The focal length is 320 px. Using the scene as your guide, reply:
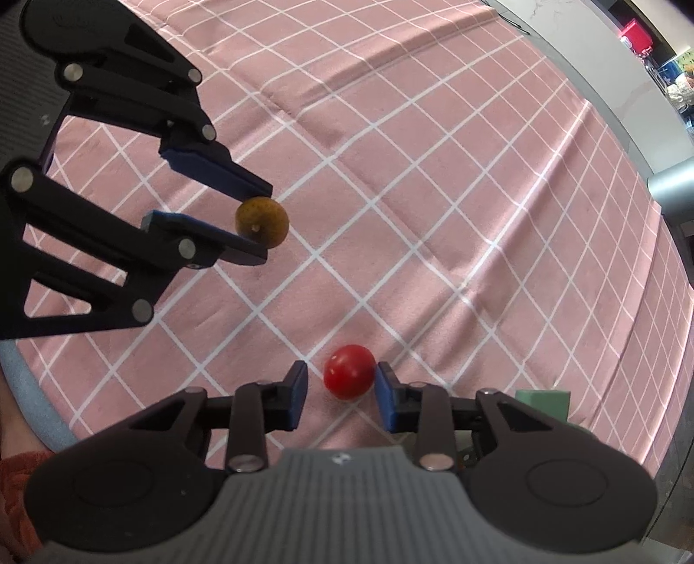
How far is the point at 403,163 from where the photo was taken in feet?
0.62

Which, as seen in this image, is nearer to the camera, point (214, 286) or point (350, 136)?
point (214, 286)

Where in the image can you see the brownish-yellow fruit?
(263, 221)

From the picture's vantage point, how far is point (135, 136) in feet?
0.53

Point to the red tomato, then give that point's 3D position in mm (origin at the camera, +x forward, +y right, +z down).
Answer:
[349, 371], at (135, 3, 33)

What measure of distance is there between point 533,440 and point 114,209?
8.65 inches

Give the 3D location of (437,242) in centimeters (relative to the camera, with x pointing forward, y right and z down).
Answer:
(18.6, 5.6, -3.0)

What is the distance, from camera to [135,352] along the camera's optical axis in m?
0.15

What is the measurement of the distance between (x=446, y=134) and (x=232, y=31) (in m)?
0.19

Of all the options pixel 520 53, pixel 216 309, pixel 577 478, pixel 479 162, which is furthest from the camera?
pixel 520 53

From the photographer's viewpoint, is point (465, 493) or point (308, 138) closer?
point (465, 493)

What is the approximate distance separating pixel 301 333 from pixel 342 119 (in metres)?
0.13

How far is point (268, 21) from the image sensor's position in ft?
0.62

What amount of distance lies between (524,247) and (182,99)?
0.693ft

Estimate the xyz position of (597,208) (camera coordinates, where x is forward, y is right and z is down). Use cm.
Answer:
(22.3, 23.3, -7.7)

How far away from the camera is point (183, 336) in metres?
0.15

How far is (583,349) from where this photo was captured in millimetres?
199

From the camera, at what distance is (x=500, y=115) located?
213mm

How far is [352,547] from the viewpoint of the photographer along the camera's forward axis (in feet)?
0.12

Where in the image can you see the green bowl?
(542, 401)
